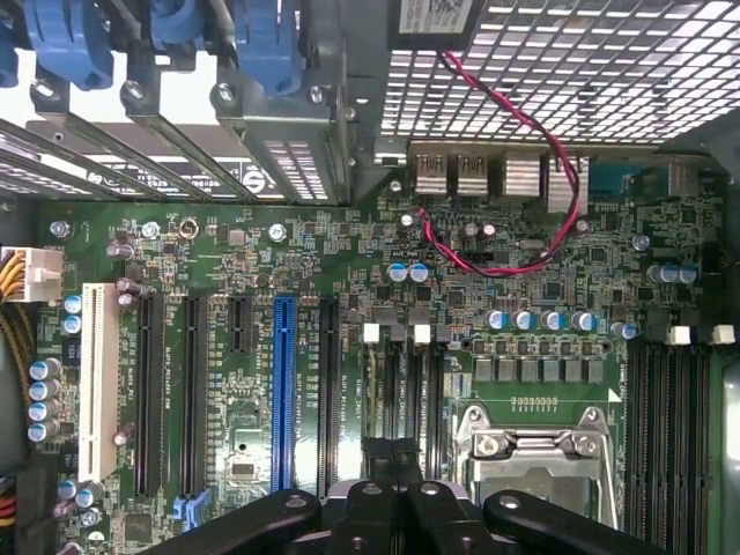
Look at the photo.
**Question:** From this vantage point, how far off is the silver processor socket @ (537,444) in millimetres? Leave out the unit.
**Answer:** 207

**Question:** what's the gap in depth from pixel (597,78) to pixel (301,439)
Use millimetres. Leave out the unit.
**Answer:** 88

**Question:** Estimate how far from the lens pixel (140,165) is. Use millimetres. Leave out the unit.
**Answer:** 152

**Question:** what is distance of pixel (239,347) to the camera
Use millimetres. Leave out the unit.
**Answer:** 204

